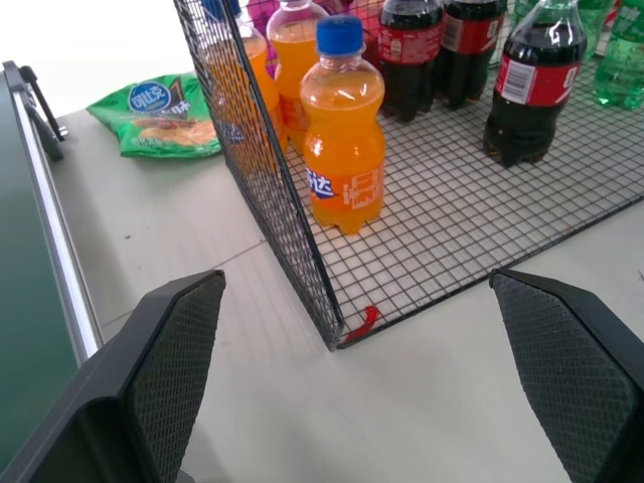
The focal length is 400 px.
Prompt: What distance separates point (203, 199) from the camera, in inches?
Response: It's 15.1 inches away.

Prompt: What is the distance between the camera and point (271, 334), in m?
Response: I'd say 0.273 metres.

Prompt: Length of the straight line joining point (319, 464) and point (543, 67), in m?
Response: My estimate is 0.330 metres.

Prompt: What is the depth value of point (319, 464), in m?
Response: It's roughly 0.214 metres from the lens.

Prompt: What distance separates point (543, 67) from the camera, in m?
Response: Maybe 0.309 metres.

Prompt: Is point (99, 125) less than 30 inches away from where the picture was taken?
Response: Yes.

